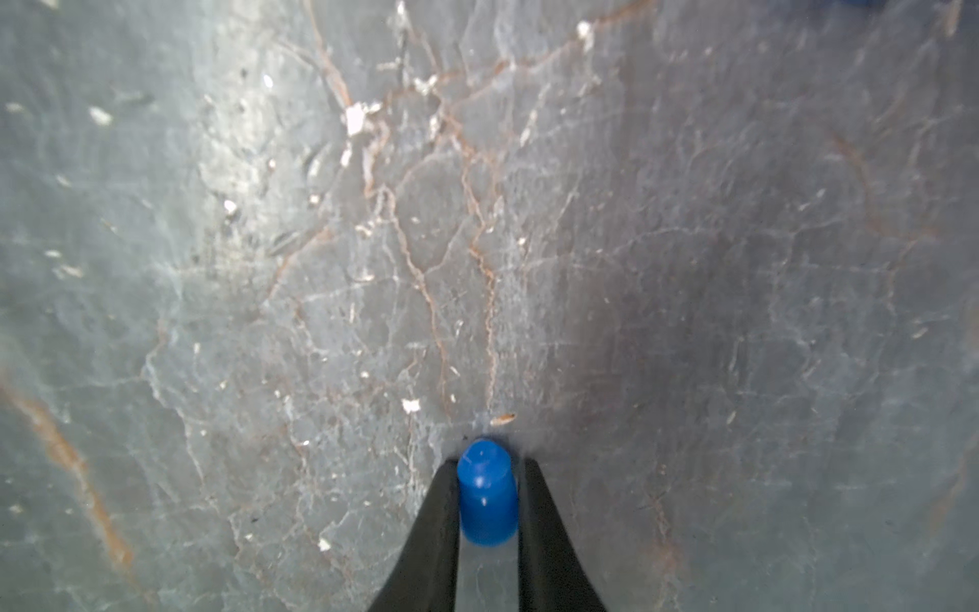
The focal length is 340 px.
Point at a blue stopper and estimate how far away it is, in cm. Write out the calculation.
Pixel: (487, 483)
Edge pixels: (460, 494), (516, 490)
Size in the image = sqrt((516 - 460)**2 + (494 - 490)**2) = 56 px
Actual size ~ 1.5 cm
Distance = focal length * actual size / size in the image = 340 * 1.5 / 56 = 9.1 cm
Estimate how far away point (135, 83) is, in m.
0.064
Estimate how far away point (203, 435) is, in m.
0.088
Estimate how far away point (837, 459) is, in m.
0.110
